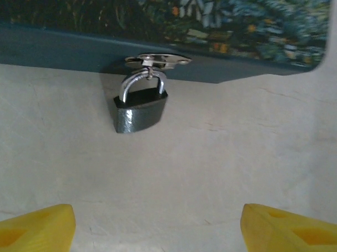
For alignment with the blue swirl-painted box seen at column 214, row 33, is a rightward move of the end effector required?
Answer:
Yes.
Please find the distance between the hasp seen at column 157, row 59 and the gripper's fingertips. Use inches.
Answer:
About 2.6 inches straight-line.
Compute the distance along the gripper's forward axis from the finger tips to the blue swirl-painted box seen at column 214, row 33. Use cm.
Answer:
About 2.3 centimeters.
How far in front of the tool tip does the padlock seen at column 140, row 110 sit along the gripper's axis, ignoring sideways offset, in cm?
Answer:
4.9 centimeters ahead.
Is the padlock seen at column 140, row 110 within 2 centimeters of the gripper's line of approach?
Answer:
No.
